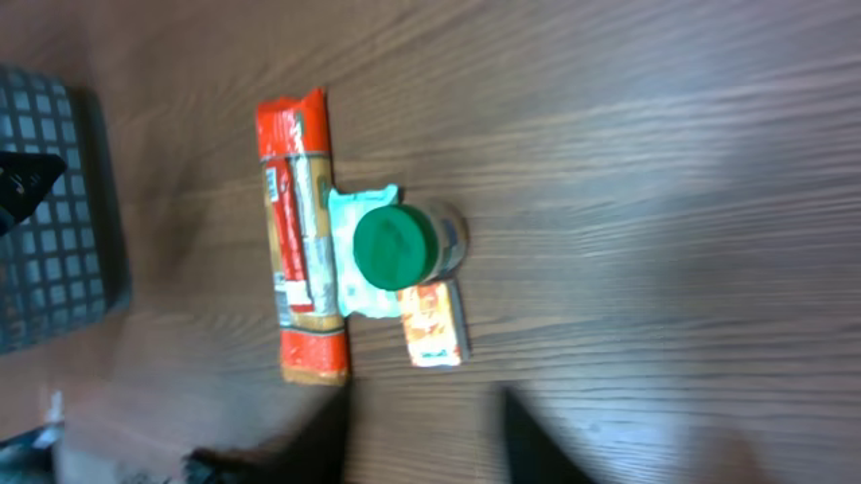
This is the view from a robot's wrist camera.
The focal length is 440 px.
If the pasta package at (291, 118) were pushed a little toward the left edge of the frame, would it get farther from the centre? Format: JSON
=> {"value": "yes"}
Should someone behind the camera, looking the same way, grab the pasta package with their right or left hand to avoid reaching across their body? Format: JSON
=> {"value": "left"}
